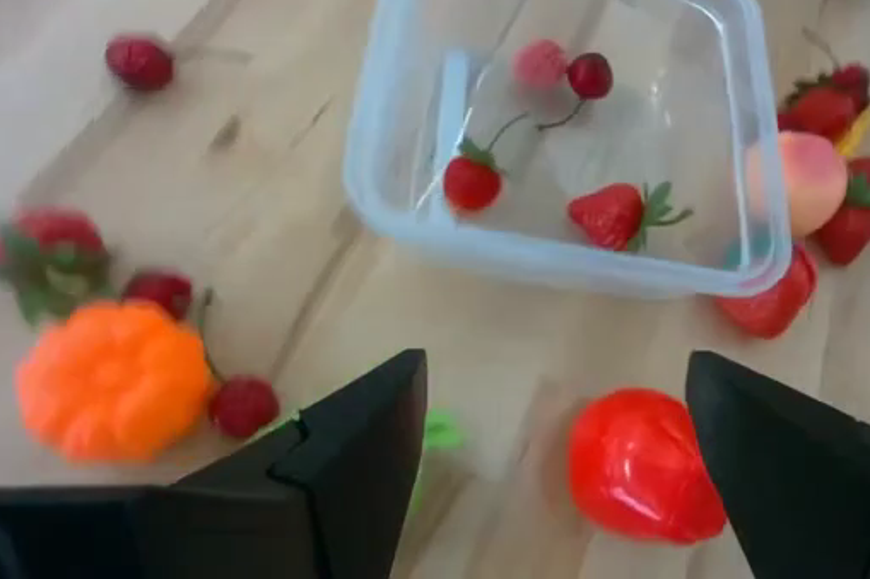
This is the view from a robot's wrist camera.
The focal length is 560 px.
| the red ball horizontal side vs hand | right |
| the red ball vertical misalignment, end effector frame (millimetres) | down by 71 |
| the red ball along-axis offset from the fingertips (millimetres) | 60 |
